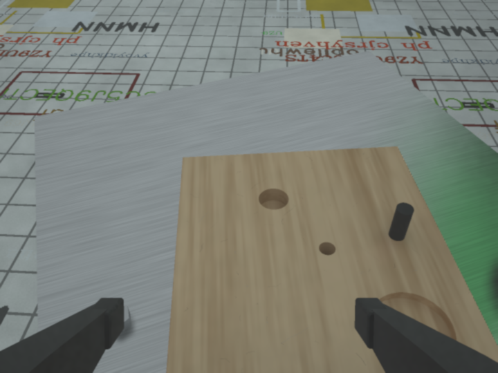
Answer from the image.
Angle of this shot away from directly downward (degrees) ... 47
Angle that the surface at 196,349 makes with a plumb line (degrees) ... 90
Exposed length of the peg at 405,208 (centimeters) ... 2
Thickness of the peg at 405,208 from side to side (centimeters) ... 1
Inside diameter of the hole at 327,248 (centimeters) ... 1
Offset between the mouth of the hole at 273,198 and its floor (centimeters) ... 1
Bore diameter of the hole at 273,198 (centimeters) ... 2
